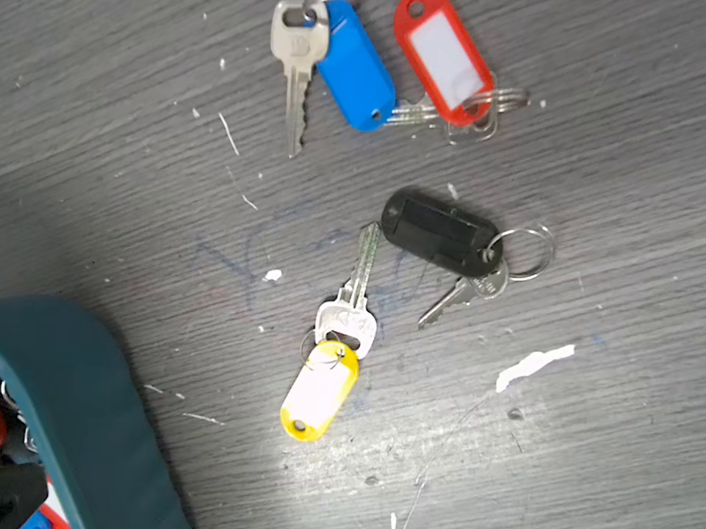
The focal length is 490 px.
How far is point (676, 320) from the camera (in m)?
0.18
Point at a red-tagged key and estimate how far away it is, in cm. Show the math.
Location: (452, 71)
Opposite edges: (415, 72), (470, 39)
Size in the image = √((470 - 415)² + (72 - 39)²) = 64 px
True size ≈ 2.2 cm
Distance = focal length · true size / size in the image = 490 · 2.2 / 64 = 16.8 cm
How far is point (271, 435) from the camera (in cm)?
22.7
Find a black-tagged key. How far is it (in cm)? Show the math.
Location: (428, 228)
Opposite edges: (384, 208), (500, 260)
Size in the image = √((500 - 384)² + (260 - 208)²) = 127 px
True size ≈ 4.8 cm
Distance = focal length · true size / size in the image = 490 · 4.8 / 127 = 18.5 cm
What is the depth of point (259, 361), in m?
0.22
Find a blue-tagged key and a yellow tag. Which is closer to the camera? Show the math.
Blue-tagged key: at (355, 71), depth ≈ 18.2 cm
Yellow tag: at (325, 378), depth ≈ 21.2 cm
Comparison: 18.2 < 21.2
Answer: blue-tagged key
